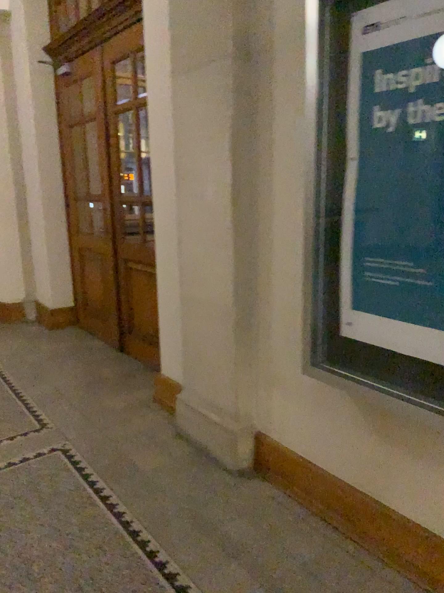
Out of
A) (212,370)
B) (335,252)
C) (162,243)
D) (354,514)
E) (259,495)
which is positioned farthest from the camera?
(162,243)

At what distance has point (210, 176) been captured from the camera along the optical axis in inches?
98.1

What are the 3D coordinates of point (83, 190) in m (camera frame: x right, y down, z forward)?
(-1.34, -0.97, 4.80)

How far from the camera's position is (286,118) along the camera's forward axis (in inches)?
86.7

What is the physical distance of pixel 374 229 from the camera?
5.84ft

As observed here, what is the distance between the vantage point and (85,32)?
4129 mm

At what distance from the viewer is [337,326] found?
2.00 m

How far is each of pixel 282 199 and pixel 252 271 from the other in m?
0.37

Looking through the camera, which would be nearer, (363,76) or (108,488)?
(363,76)

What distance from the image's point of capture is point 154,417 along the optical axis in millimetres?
3287

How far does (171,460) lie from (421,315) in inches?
66.1

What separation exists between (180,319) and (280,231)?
1.04m

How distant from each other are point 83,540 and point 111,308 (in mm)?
2635

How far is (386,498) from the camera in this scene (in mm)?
1997

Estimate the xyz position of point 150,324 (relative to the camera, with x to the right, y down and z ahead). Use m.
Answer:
(-0.59, 0.28, 4.10)

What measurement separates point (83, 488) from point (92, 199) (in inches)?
112

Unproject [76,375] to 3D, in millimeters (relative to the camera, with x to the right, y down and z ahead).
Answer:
(-1180, 694, 4020)

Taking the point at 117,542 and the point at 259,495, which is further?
the point at 259,495

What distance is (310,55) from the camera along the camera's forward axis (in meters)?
1.81

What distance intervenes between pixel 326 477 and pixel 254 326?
774 millimetres

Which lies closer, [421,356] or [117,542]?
[421,356]

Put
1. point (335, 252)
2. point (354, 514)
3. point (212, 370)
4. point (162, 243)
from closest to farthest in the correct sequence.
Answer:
point (335, 252) → point (354, 514) → point (212, 370) → point (162, 243)

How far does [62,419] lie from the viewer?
3.25 metres
